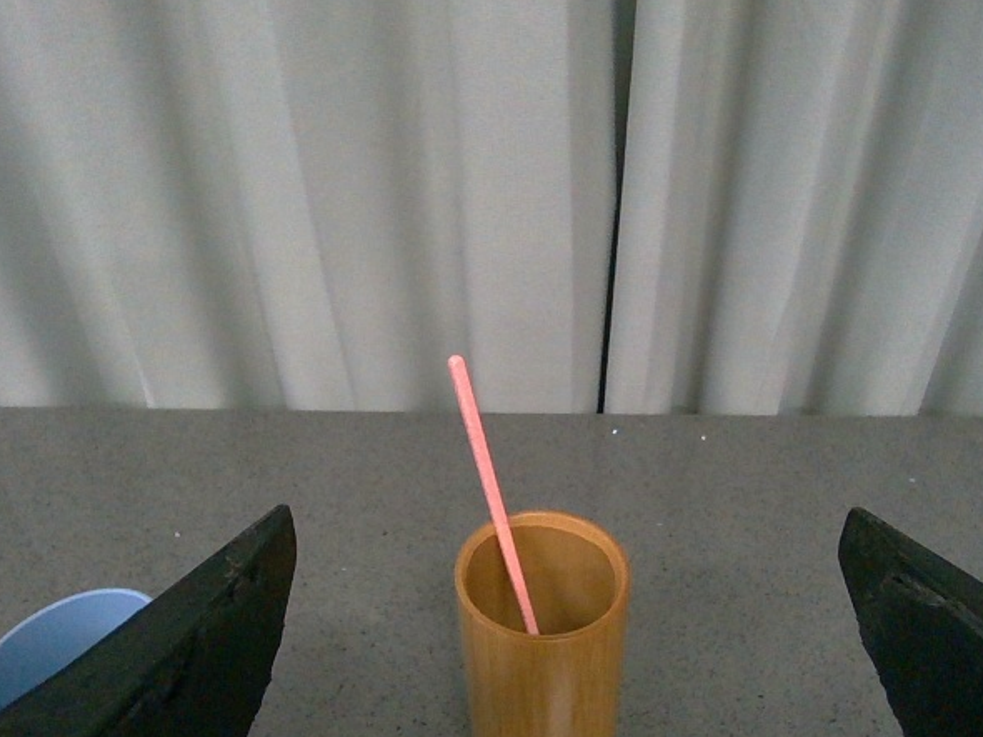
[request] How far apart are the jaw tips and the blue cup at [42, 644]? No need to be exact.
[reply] about 336 millimetres
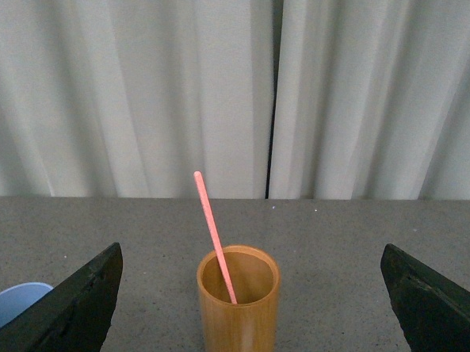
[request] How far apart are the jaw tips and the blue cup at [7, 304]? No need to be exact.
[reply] about 335 millimetres
